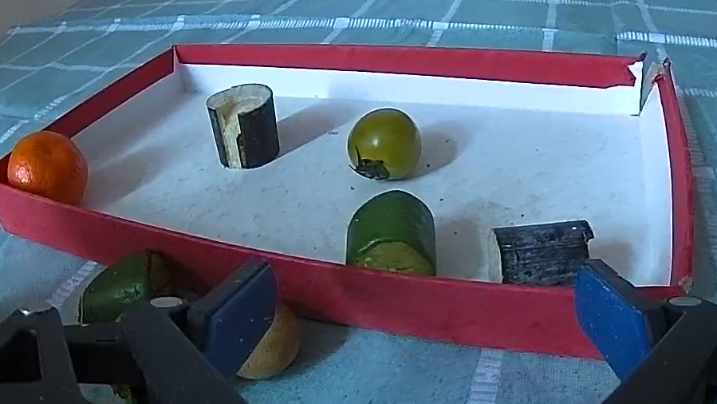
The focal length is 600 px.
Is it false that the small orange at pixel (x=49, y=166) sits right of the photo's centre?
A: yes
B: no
A
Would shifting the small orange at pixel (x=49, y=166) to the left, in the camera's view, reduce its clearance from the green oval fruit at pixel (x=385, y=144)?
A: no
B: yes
A
